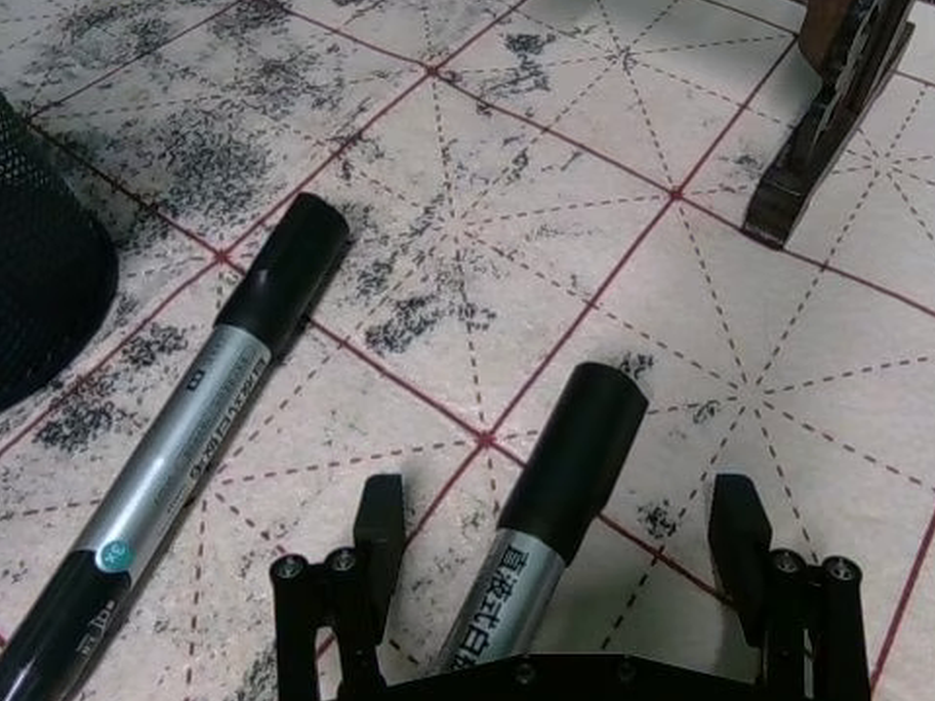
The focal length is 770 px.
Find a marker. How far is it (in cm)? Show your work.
Pixel: (79, 608)
Edges: (139, 445), (198, 482)
Apparent size = √((198 − 139)² + (482 − 445)²) = 70 px
Actual size ≈ 1.6 cm
Distance from the camera = focal length × actual size ÷ apparent size = 770 × 1.6 ÷ 70 = 17.6 cm
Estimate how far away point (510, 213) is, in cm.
24.2
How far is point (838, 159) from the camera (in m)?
0.249
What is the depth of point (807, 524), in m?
0.182
